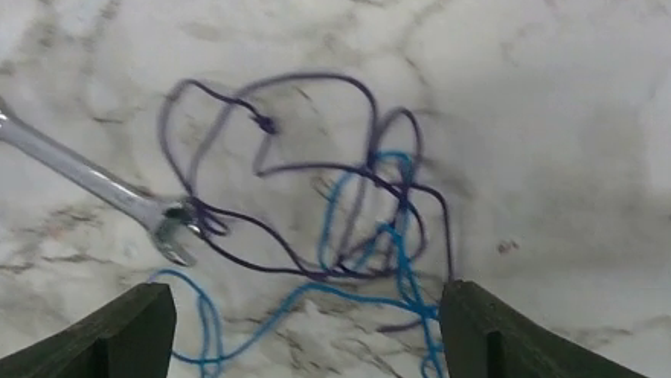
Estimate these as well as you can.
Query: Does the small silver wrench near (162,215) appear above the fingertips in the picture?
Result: Yes.
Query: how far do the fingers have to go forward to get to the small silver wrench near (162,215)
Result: 9 centimeters or so.
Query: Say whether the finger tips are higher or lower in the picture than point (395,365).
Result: The finger tips are higher in the picture.
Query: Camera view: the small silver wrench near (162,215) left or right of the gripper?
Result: Left.
